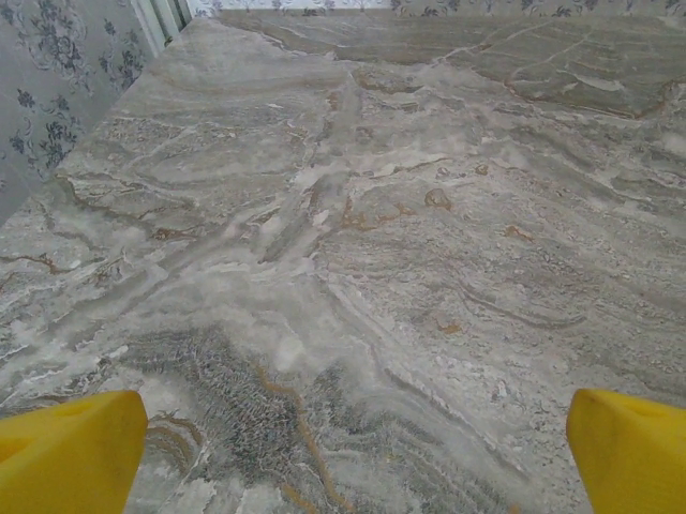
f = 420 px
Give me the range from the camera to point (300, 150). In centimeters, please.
25.3cm, roughly.
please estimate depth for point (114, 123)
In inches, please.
It's roughly 11.3in from the lens.
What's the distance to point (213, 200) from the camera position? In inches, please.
Roughly 9.1in.
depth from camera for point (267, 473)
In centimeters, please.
14.2cm or so.
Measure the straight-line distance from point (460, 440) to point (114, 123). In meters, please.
Looks like 0.291m.
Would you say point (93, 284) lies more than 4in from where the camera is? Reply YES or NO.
YES.
